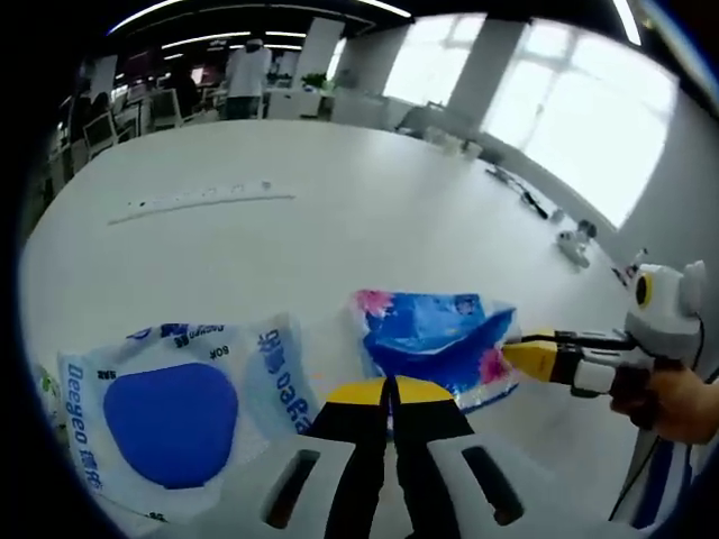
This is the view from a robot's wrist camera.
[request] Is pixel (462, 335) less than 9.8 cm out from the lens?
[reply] Nope
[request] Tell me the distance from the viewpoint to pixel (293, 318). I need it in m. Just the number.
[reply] 0.166
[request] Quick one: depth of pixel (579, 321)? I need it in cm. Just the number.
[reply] 29.0
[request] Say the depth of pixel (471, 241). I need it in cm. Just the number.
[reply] 33.8
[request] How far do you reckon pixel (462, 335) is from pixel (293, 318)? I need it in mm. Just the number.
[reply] 124
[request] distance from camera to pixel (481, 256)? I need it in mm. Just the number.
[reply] 316
